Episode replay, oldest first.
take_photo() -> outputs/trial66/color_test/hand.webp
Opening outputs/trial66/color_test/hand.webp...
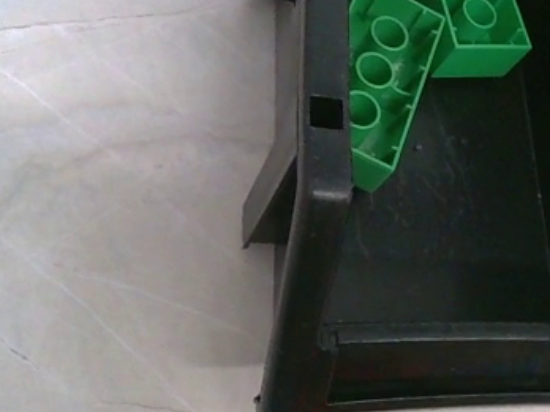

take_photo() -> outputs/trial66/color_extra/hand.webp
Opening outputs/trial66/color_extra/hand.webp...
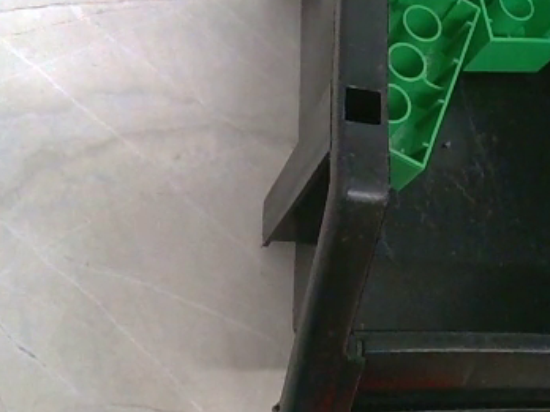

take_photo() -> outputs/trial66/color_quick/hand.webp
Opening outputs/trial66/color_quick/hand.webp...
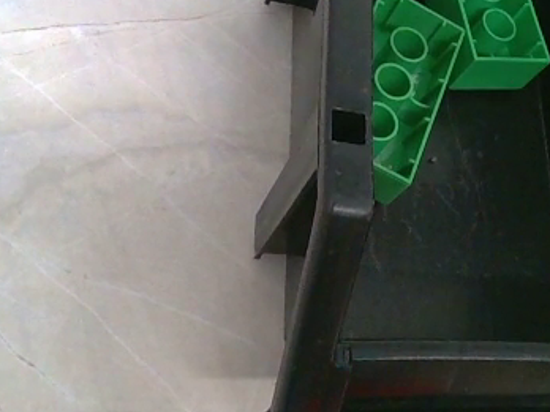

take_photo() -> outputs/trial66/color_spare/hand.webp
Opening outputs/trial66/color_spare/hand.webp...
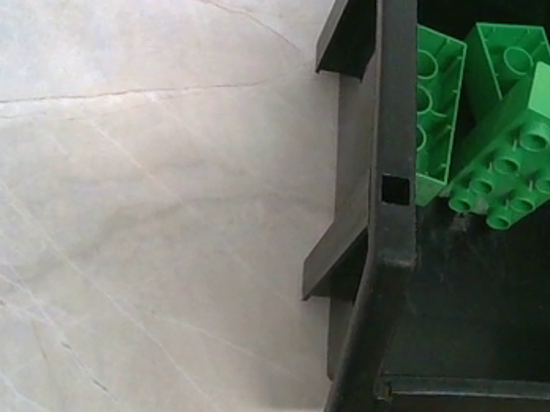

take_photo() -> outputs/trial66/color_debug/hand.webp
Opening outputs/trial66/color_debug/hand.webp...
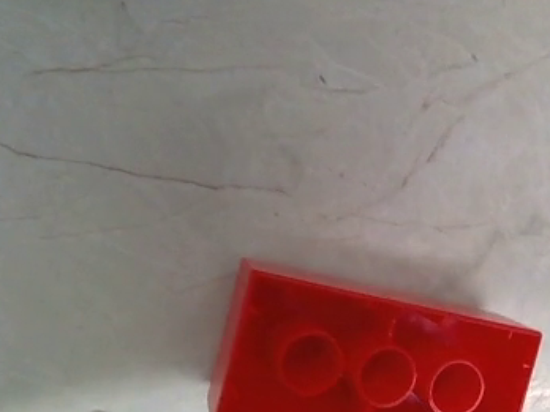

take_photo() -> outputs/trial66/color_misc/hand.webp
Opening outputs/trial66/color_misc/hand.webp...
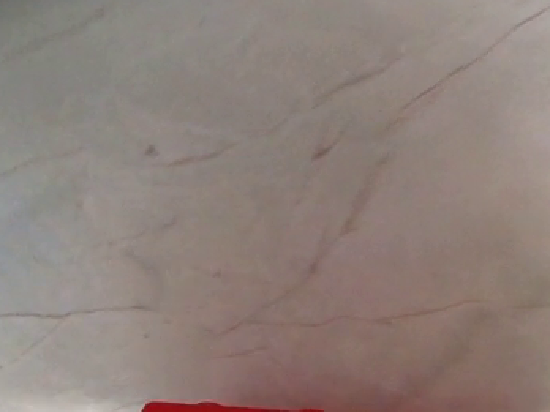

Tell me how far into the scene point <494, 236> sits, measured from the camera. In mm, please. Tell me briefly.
91 millimetres, roughly.
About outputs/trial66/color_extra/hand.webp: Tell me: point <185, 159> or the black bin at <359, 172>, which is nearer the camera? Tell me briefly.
The black bin at <359, 172> is nearer.
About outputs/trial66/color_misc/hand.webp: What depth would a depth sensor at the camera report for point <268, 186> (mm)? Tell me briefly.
Approximately 94 millimetres.
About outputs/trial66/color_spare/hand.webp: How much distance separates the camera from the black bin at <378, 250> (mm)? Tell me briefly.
Roughly 133 millimetres.
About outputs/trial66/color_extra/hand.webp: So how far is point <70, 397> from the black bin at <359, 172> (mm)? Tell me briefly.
Approximately 99 millimetres.
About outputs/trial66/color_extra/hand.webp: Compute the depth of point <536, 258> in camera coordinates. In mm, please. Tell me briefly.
About 197 millimetres.
